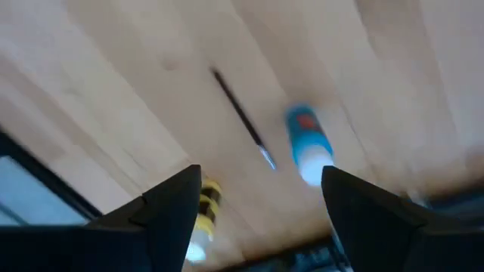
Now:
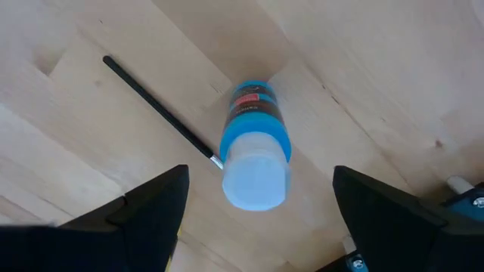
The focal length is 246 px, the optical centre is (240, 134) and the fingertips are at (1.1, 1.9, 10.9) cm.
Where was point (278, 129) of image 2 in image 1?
[327, 144]
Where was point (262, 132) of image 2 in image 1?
[320, 145]
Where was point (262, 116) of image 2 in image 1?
[320, 135]
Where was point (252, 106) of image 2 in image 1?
[312, 127]
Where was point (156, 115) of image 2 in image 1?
[234, 116]
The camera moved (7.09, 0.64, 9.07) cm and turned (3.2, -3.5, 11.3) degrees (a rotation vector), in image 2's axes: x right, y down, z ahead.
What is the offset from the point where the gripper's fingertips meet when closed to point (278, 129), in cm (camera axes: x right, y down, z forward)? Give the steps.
In image 1: (327, 144)
Lens distortion: small
With the camera's turn undone = (327, 144) rotated by (-3.2, 3.5, -11.3) degrees = (346, 139)
Shift in x = 346 - 278 = 68 px
Pixels from centre = 346 - 240 = 106 px
Depth = (focal length * move right - pixels from centre * move ahead) / shift = (246 * 7.09 - 106 * 9.07) / 68 = (1744.14 - 961.42) / 68 = 782.72 / 68 = 11.5 cm
Right of the camera = (x - centre x) * depth / focal length = (278 - 240) * 11.5 / 246 = 1.8 cm
Down from the camera = (y - centre y) * depth / focal length = (129 - 134) * 11.5 / 246 = -0.2 cm
From the fingertips = (right, down, depth) - fingertips = (1.8, -0.2, 11.5) - (1.1, 1.9, 10.9) = (0.7, -2.1, 0.6) cm
Would closing now pinch that exact spot? maybe
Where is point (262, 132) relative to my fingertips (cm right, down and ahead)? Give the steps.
In image 1: (320, 145)
Lens distortion: small
With the camera's turn undone = (320, 145) rotated by (-3.2, 3.5, -11.3) degrees = (339, 141)
Shift in x = 339 - 262 = 77 px
Pixels from centre = 339 - 240 = 99 px
Depth = (focal length * move right - pixels from centre * move ahead) / shift = (246 * 7.09 - 99 * 9.07) / 77 = (1744.14 - 897.93) / 77 = 846.21 / 77 = 11.0 cm
Right of the camera = (x - centre x) * depth / focal length = (262 - 240) * 11.0 / 246 = 1.0 cm
Down from the camera = (y - centre y) * depth / focal length = (132 - 134) * 11.0 / 246 = -0.1 cm
From the fingertips = (right, down, depth) - fingertips = (1.0, -0.1, 11.0) - (1.1, 1.9, 10.9) = (-0.1, -2.0, 0.1) cm
Would closing now pinch that exact spot? no
